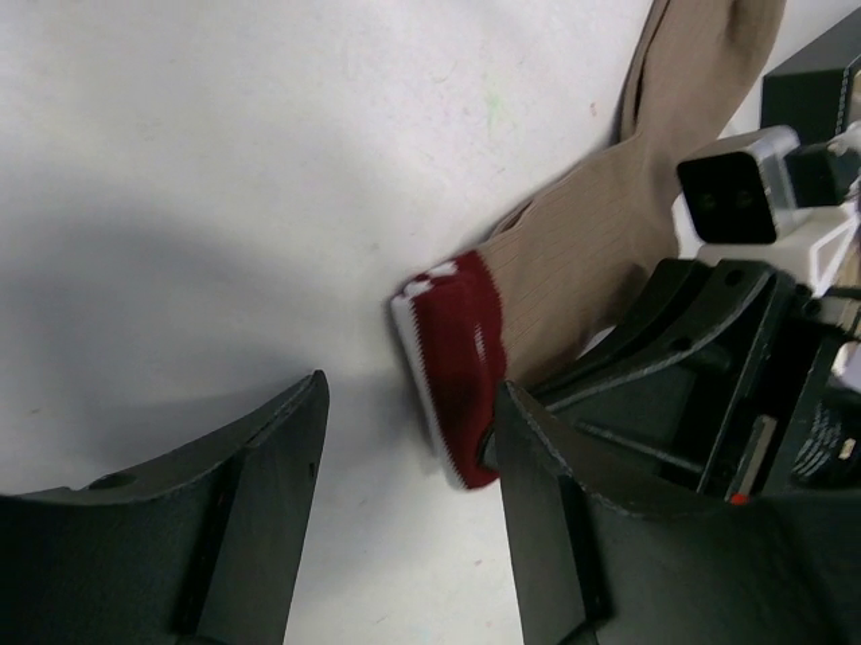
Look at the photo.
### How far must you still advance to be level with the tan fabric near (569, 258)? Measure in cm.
Roughly 8.0 cm.

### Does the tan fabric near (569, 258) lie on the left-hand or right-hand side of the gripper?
Right.

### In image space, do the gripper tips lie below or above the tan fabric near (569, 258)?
Below.

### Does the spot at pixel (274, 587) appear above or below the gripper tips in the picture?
Below.

